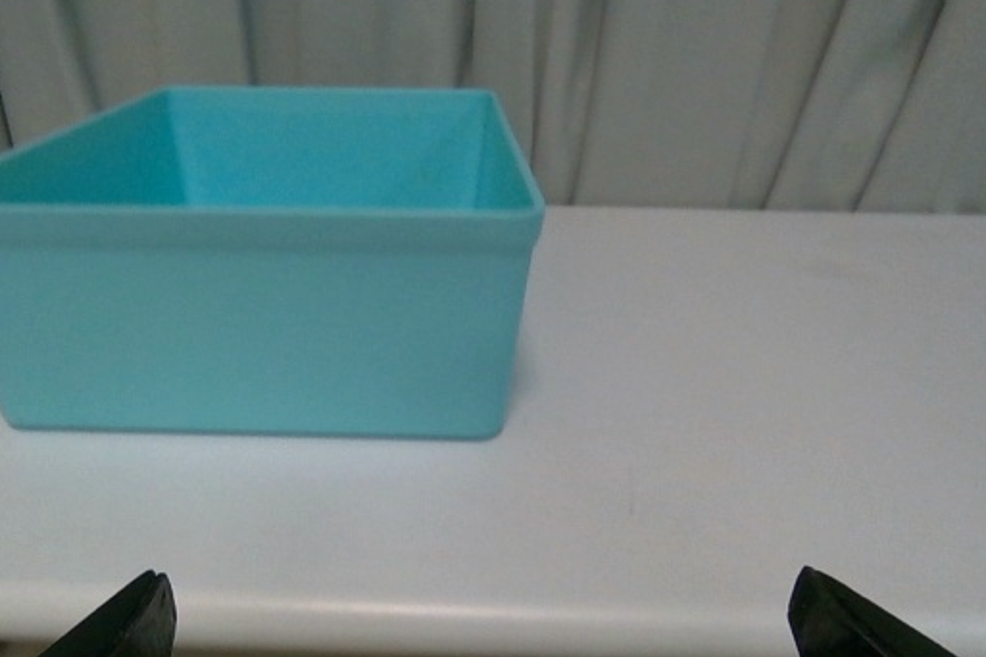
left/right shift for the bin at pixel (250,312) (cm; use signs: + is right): -7.2
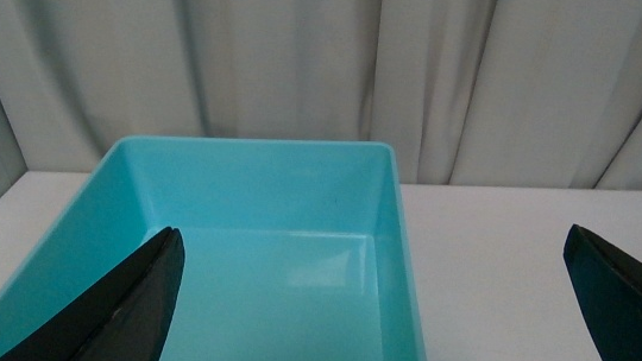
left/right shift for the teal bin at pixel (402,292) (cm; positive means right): 3.9
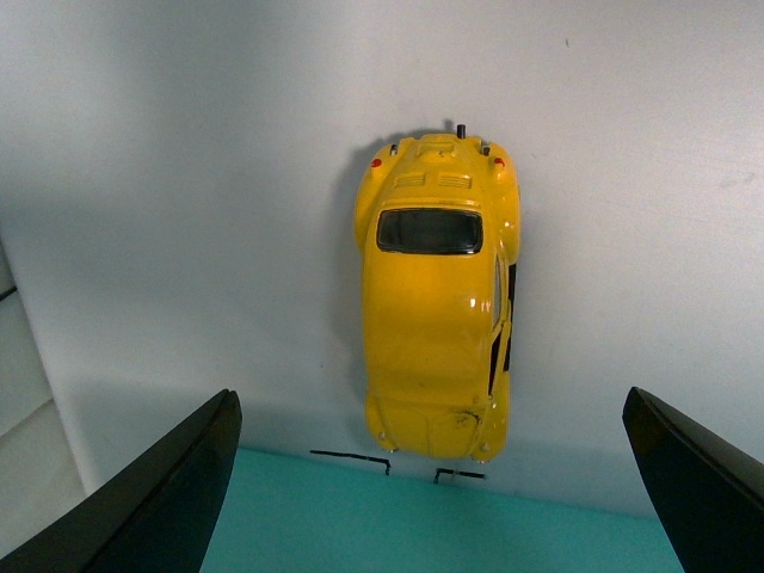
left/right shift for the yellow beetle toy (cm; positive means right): 0.5
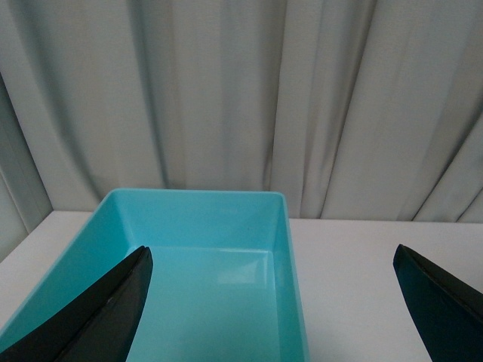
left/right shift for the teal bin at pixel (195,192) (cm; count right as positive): -7.0
